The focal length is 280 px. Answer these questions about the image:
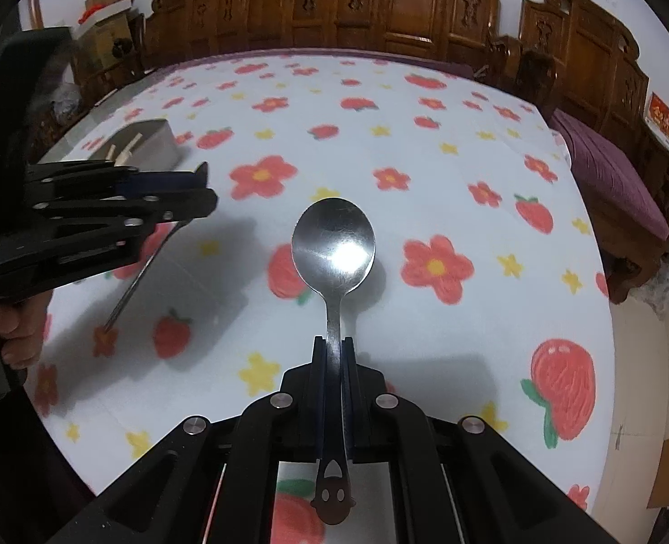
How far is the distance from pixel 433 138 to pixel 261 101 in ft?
0.870

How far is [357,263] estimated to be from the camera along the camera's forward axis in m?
0.142

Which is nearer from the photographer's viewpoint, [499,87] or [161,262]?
[161,262]

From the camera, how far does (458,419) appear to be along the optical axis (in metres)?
0.138

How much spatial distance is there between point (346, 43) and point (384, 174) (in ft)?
3.748

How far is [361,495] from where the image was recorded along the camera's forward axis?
0.117 m

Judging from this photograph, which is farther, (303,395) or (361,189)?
(361,189)

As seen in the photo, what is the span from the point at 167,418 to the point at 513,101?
714mm

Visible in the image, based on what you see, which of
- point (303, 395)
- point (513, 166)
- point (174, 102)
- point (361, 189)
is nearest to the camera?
point (303, 395)

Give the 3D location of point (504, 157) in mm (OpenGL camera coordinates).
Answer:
(211, 143, -278)

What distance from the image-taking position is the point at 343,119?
315 millimetres

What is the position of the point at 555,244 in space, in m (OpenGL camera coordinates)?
(0.214, 0.028, -0.207)

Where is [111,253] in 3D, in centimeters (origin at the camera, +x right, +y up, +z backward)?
(-9.1, 0.8, -8.7)

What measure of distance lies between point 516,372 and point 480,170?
0.702 feet

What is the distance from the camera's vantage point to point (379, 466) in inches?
4.98

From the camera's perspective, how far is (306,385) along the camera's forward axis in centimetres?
9.0

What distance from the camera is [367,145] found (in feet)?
0.917

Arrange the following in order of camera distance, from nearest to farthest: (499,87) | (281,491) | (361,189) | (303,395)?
1. (303,395)
2. (281,491)
3. (361,189)
4. (499,87)

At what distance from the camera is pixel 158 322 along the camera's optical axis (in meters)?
0.175

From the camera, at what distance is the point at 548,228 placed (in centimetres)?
21.7

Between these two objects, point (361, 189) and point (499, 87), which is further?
point (499, 87)

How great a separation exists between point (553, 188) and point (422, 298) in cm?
25.4

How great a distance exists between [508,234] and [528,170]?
0.459 feet
